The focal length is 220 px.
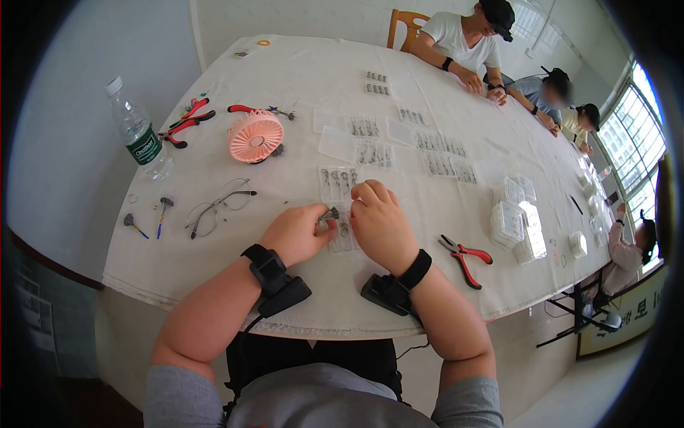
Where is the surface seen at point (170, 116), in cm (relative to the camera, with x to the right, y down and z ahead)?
(-42.7, -23.3, 39.1)

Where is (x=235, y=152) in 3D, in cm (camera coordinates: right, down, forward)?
(-15.6, -8.5, 29.3)

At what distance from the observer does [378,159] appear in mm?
406

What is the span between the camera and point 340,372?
1.186 ft

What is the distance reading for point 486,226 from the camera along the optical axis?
0.372 metres

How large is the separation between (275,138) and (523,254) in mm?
531

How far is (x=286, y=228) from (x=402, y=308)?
18.3 centimetres

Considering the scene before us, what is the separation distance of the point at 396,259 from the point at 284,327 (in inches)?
6.75

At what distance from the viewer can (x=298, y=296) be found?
0.257 meters

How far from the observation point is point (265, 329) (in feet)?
0.813

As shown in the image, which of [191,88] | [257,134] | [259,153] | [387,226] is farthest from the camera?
[191,88]

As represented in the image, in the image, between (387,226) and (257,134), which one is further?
(257,134)

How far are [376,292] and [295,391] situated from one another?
0.206 meters

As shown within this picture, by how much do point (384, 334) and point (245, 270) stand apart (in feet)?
0.671

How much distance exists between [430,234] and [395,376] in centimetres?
36.3

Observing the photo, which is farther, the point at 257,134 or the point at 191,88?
the point at 191,88

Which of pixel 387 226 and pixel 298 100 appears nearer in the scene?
pixel 387 226

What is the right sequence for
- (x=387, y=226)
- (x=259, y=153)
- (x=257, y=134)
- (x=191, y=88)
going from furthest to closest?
(x=191, y=88), (x=259, y=153), (x=257, y=134), (x=387, y=226)

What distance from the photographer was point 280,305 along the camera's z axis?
0.247m

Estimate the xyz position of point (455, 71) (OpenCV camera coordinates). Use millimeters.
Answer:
(473, -562, 668)

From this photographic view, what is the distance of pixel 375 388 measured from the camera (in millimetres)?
345

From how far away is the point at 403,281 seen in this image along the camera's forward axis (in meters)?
0.245

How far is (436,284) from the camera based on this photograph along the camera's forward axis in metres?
0.233
